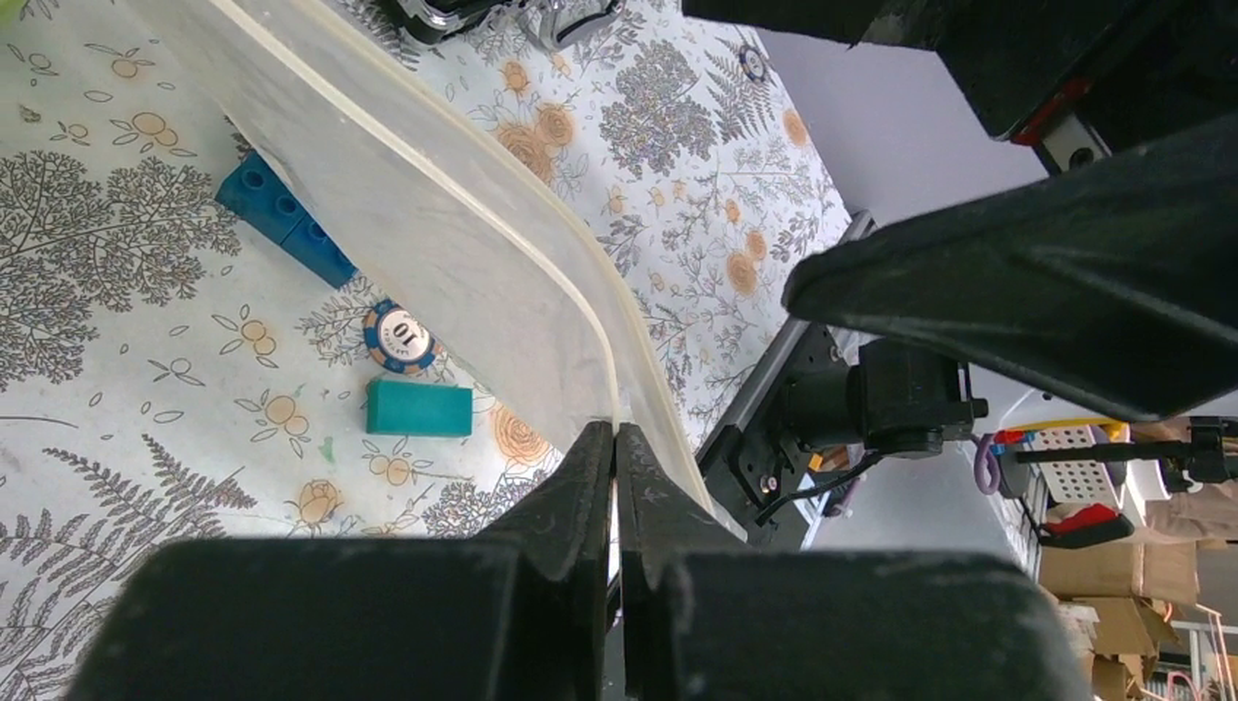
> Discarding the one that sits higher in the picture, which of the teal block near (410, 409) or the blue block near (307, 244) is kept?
the teal block
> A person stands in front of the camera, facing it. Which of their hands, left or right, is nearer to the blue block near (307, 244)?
right
